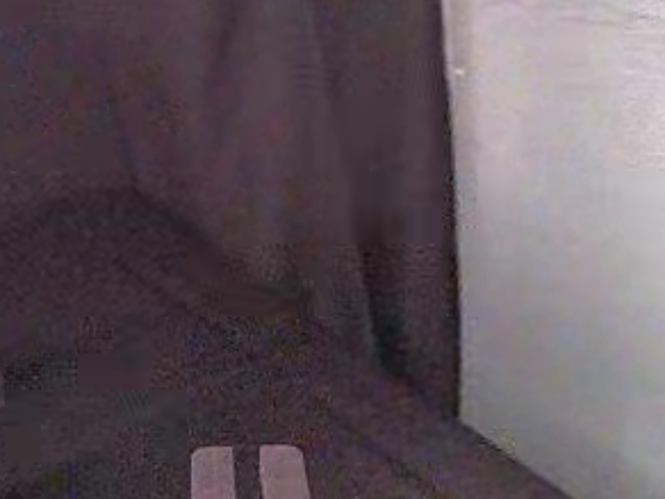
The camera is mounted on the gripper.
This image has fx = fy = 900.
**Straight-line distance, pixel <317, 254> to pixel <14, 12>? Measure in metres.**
It comes to 0.381 m.

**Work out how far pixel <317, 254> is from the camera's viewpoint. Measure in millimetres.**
Pixel <317, 254> sits about 920 mm away.

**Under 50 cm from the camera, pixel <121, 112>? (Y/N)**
N.

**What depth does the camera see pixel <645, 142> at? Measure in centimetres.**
The camera is 72.2 cm from pixel <645, 142>.

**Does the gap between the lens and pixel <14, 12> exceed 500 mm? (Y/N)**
Y.

